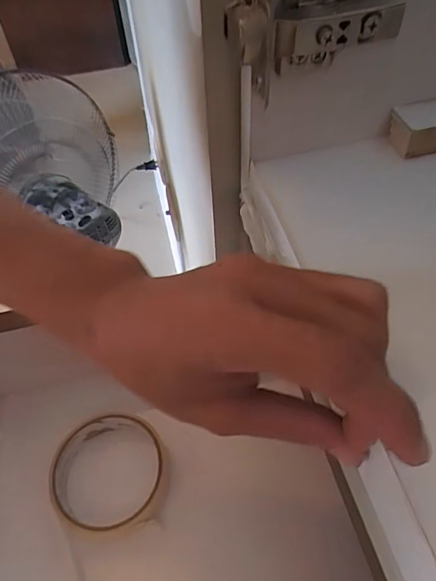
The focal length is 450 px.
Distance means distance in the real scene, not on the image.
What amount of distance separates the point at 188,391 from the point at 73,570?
0.734 ft

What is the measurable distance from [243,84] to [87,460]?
0.298m

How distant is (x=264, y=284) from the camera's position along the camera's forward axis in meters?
0.167

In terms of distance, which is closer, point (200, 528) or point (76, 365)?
point (200, 528)

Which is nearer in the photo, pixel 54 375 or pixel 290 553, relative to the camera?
pixel 290 553

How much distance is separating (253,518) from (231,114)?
286 millimetres

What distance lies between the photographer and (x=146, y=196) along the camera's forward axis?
1.120 metres

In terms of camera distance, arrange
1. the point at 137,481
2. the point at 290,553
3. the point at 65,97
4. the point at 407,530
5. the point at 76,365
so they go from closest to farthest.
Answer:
the point at 407,530
the point at 290,553
the point at 137,481
the point at 76,365
the point at 65,97

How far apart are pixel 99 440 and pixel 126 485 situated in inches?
1.71

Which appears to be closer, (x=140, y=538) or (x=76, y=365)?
(x=140, y=538)

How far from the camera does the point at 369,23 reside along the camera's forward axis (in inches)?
8.77

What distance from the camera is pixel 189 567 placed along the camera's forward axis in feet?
1.026

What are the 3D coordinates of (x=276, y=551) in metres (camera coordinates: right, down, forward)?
(0.040, 0.179, 0.310)

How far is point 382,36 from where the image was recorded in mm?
234

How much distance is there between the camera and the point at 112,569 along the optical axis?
315 mm

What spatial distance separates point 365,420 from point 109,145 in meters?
0.876

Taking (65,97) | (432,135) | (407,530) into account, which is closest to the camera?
(407,530)

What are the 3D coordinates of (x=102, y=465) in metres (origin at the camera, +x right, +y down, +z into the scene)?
(-0.092, 0.139, 0.355)

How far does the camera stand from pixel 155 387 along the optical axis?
0.183 m

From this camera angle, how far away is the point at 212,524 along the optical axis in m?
0.323

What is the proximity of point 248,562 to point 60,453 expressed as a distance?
0.156m

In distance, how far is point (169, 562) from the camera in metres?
0.316

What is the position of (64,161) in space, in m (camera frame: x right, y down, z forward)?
(-0.267, -0.224, 0.765)
